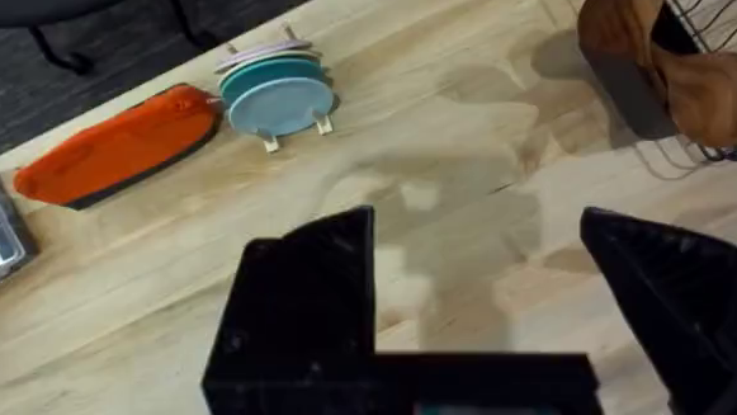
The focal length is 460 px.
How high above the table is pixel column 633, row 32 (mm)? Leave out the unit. 167
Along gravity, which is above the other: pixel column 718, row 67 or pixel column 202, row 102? pixel column 718, row 67
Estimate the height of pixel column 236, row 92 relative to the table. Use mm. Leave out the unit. 111
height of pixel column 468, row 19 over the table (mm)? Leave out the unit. 0
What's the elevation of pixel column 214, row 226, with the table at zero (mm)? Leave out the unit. 0
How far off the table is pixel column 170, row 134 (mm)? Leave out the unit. 55
